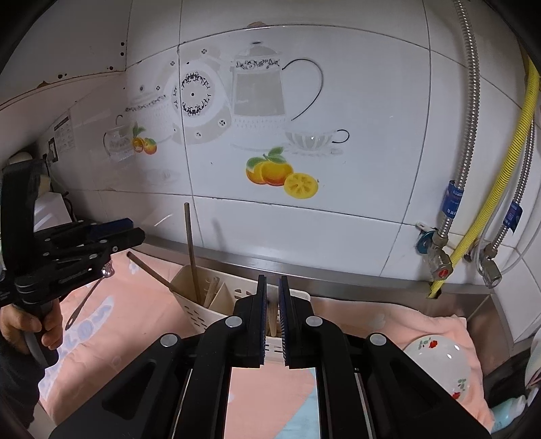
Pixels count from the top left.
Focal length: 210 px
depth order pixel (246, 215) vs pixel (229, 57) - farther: pixel (246, 215)
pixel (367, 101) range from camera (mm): 186
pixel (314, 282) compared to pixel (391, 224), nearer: pixel (391, 224)
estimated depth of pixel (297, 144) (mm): 241
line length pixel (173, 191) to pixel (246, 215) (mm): 140
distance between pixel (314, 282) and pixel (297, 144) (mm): 215
